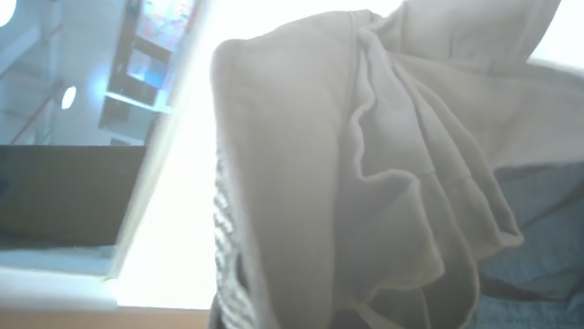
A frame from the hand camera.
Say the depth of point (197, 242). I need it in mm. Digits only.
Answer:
395
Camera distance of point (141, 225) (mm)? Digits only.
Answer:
364
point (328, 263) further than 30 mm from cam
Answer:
Yes
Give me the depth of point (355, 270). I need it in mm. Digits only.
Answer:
94
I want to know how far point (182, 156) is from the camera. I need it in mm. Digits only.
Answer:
319
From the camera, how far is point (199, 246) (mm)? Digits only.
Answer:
399
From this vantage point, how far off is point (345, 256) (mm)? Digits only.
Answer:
97
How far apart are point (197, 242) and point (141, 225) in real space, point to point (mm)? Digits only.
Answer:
73
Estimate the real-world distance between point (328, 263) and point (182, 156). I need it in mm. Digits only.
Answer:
272
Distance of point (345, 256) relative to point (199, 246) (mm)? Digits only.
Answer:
344
